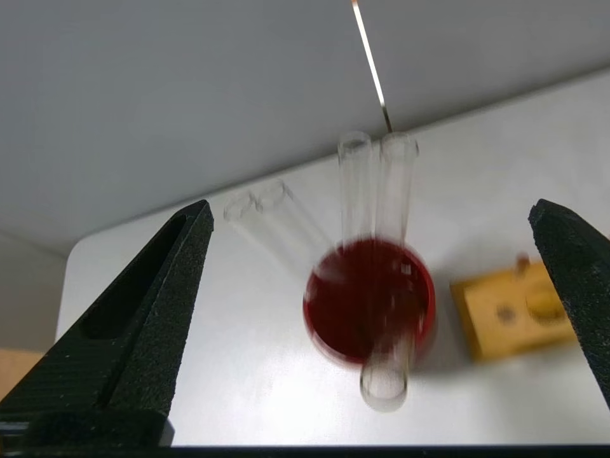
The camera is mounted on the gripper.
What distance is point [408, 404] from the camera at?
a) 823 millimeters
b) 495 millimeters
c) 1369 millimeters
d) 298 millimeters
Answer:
d
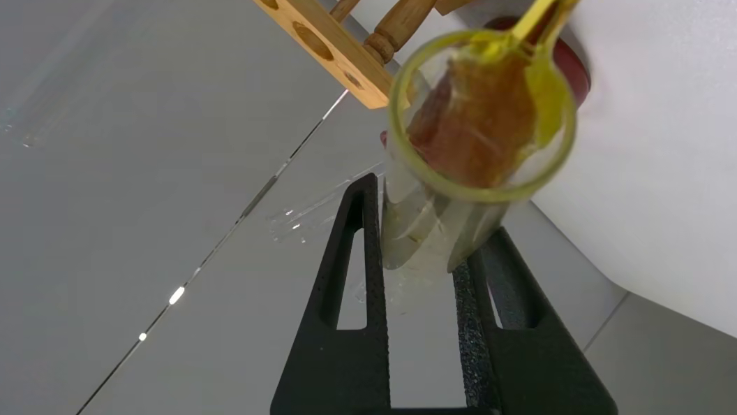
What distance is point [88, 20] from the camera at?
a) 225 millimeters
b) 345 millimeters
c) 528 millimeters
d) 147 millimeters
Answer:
b
